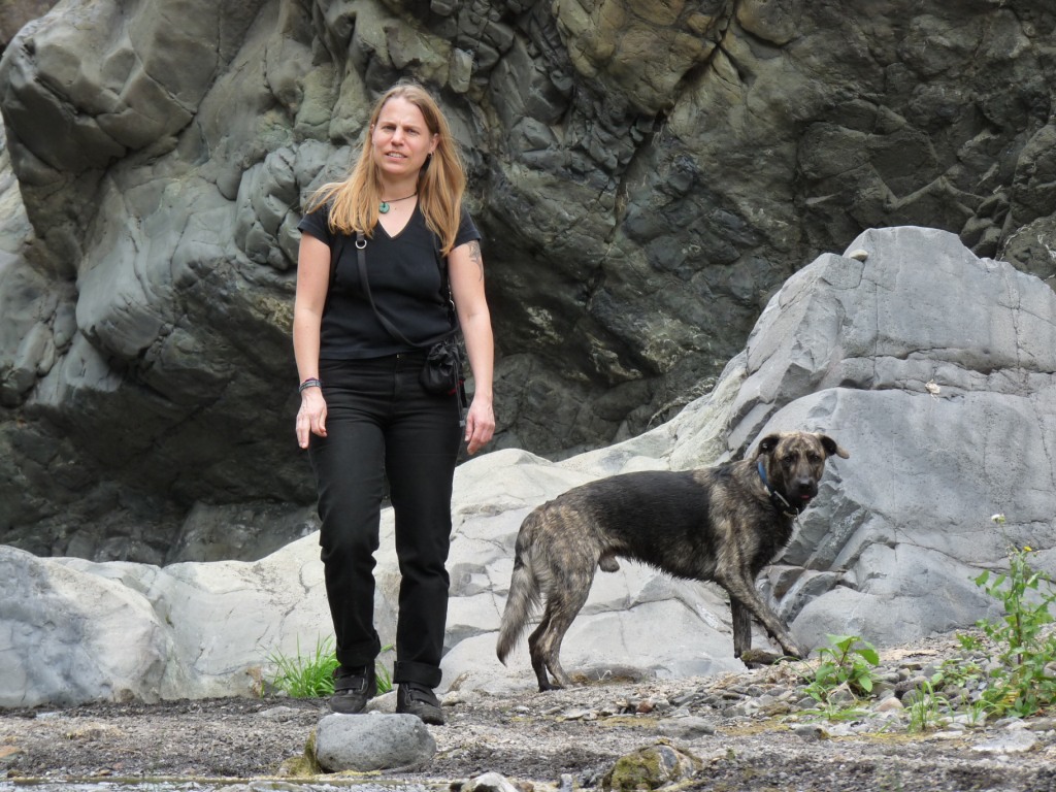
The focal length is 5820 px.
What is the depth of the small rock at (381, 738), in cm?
1440.0
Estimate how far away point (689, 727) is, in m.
14.921
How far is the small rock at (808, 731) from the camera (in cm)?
1495.0
